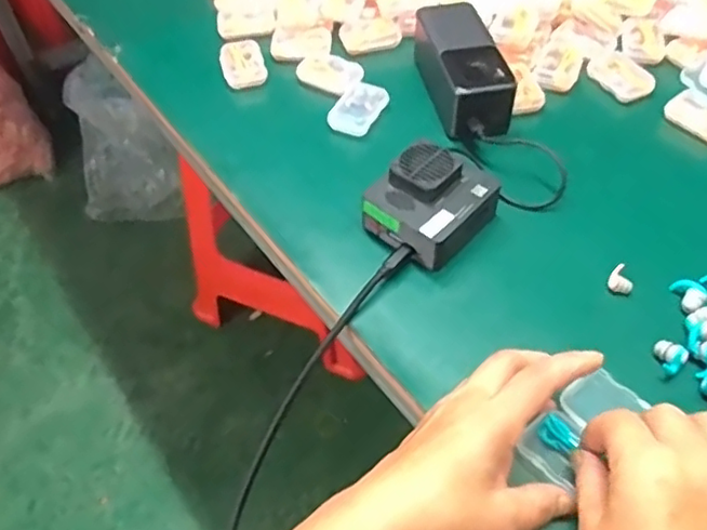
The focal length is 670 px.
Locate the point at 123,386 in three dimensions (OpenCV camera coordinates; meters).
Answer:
(-0.434, 0.230, 1.257)

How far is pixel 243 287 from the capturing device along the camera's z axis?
3.959ft

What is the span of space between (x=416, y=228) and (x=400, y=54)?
25.6 cm

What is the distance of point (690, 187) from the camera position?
0.529m

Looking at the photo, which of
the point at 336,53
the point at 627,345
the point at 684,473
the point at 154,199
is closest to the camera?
the point at 684,473

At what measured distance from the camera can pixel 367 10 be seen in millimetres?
642

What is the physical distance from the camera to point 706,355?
0.411 m

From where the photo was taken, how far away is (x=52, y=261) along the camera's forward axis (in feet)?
4.773

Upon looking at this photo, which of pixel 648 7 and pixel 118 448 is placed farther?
pixel 118 448

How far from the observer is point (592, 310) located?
451mm

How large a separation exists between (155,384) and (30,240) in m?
0.513

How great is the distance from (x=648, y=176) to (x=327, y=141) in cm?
26.5

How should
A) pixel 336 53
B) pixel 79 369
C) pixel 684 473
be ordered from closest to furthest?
pixel 684 473 → pixel 336 53 → pixel 79 369

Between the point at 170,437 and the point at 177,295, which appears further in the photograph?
the point at 177,295

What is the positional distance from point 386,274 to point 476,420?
0.151 m

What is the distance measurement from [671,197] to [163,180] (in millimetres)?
1193

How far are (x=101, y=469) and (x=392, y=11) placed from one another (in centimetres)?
91.6

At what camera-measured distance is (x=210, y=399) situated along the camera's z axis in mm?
1191

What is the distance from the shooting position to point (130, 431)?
1.181 metres

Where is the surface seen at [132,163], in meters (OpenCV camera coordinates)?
(-0.507, -0.232, 1.526)

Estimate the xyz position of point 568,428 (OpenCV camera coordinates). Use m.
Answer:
(0.124, 0.094, 0.384)

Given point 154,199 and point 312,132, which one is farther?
point 154,199

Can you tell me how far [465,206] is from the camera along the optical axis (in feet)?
1.525
